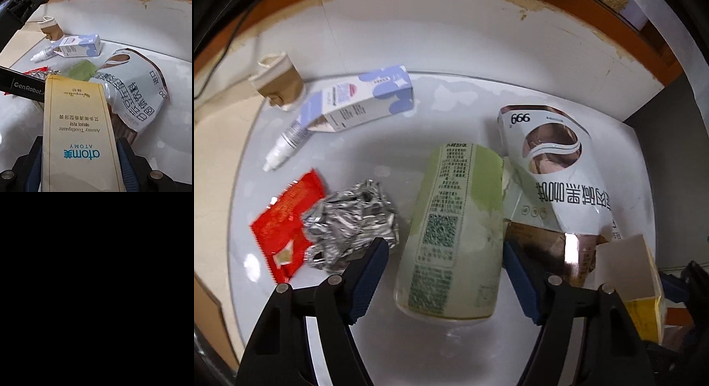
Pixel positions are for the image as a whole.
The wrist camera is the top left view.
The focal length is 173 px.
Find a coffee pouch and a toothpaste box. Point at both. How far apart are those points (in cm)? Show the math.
Coffee pouch: at (138, 90), depth ≈ 17.3 cm
Toothpaste box: at (79, 146), depth ≈ 9.9 cm
Gap in the image plane ≈ 7.3 cm
Depth gap = 17.3 - 9.9 = 7.4 cm
Distance = √(gap in the image plane² + depth gap²) = √(7.3² + 7.4²) = 10.4 cm
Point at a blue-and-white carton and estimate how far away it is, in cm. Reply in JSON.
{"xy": [79, 46], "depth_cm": 33.7}
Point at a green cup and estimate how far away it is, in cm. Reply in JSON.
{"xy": [83, 70], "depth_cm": 23.5}
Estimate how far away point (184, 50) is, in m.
0.242
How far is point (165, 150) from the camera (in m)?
0.184
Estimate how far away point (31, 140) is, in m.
0.262
